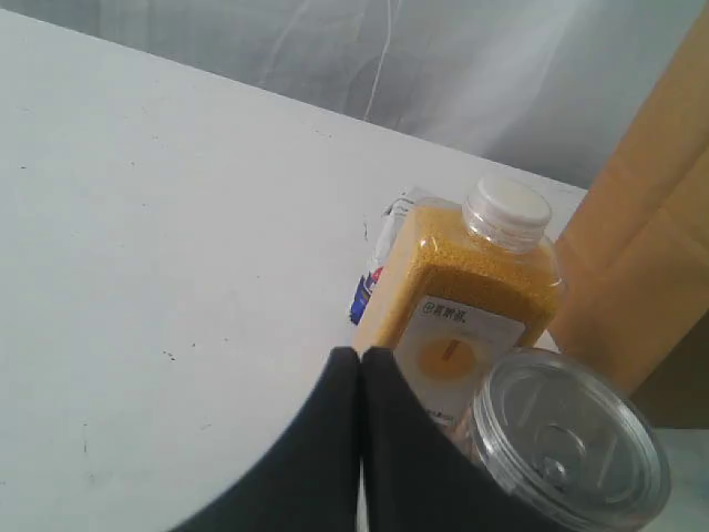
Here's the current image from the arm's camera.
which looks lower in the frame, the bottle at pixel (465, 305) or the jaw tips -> The jaw tips are lower in the frame.
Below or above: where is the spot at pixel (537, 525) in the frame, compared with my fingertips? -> The spot at pixel (537, 525) appears below the fingertips in the frame.
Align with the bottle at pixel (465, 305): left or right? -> From what I can see, right.
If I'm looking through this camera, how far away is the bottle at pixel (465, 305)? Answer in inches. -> Estimated at 10.5 inches.
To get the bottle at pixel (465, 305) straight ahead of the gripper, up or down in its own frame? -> You'd move down.
